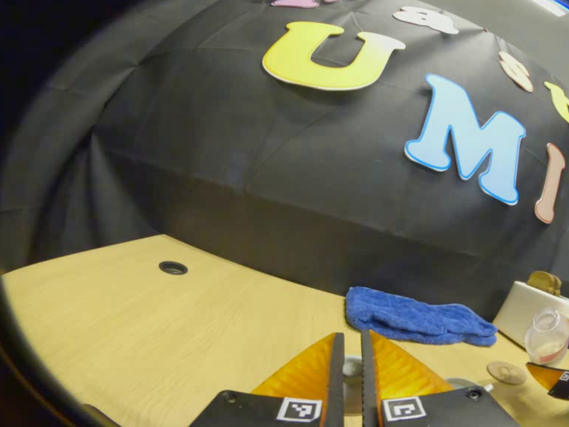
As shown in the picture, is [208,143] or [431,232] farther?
[208,143]

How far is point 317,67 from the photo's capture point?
0.480 m

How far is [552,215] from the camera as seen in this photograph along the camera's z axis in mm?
382

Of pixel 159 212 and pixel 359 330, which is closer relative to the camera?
pixel 359 330

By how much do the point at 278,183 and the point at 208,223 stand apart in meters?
0.200

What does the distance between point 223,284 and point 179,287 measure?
91 mm

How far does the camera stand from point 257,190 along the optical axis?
1.685 feet

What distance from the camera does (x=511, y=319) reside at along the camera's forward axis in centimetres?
32.9

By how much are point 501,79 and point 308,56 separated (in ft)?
2.110

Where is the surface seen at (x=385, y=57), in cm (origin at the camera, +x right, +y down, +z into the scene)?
(22.7, -49.3, 47.0)

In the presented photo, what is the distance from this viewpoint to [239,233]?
0.534 meters

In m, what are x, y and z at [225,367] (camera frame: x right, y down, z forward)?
(-0.075, 0.175, 0.194)

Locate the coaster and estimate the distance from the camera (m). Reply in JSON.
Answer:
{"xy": [507, 371], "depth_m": 0.168}

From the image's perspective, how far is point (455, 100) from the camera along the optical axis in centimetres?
44.6

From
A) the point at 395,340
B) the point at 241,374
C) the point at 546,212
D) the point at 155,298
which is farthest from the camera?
the point at 546,212

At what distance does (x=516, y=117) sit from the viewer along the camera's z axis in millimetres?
405

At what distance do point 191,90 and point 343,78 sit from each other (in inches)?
15.59

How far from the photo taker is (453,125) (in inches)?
17.62
